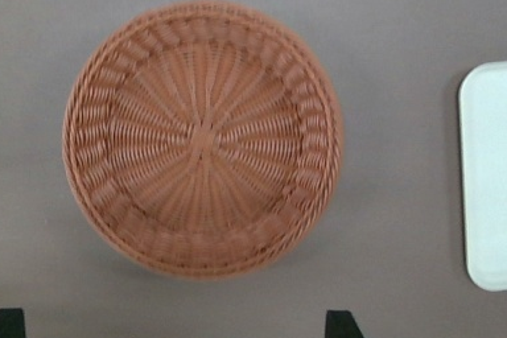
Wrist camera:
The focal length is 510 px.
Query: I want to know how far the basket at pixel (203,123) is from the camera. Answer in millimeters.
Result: Approximately 575 millimeters.
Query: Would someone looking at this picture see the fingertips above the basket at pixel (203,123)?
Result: No.
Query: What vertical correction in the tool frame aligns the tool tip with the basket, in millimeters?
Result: That's 17 millimeters up, gripper frame.
